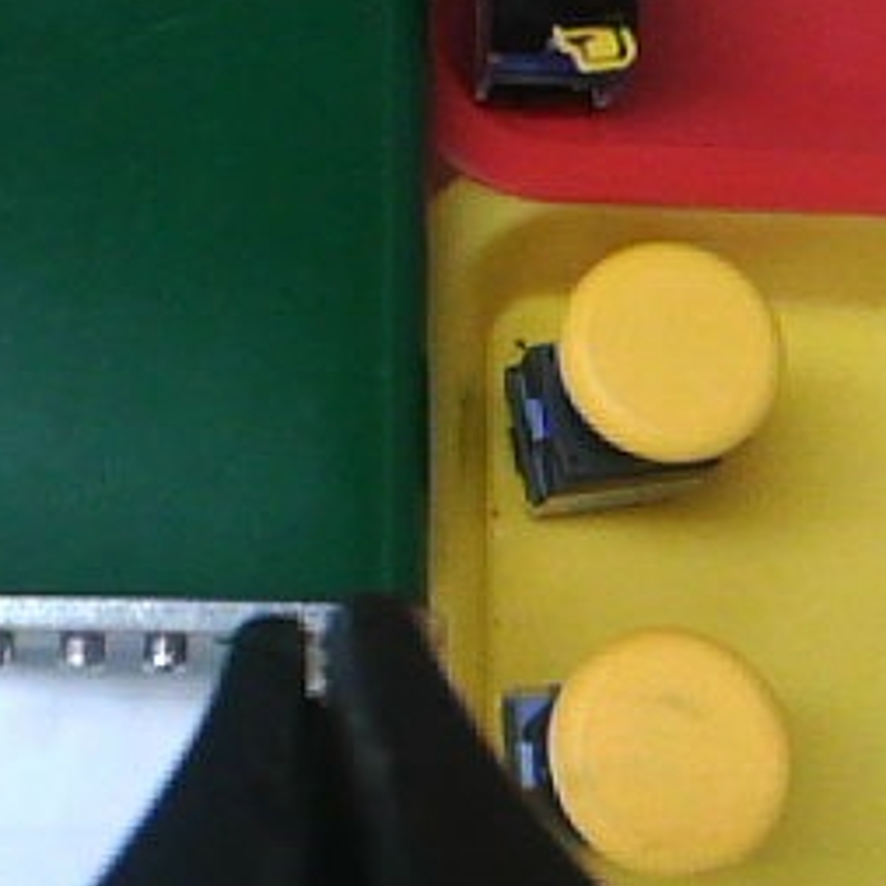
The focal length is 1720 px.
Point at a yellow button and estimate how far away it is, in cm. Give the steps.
Location: (670, 751)
Opposite edges: (668, 632), (668, 873)
Apparent size = 873 - 632 = 241 px
Real size ≈ 3.6 cm
Depth = focal length · real size / apparent size = 1720 · 3.6 / 241 = 25.7 cm
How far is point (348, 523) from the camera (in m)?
0.285
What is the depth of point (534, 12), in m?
0.351
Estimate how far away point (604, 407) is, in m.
0.287
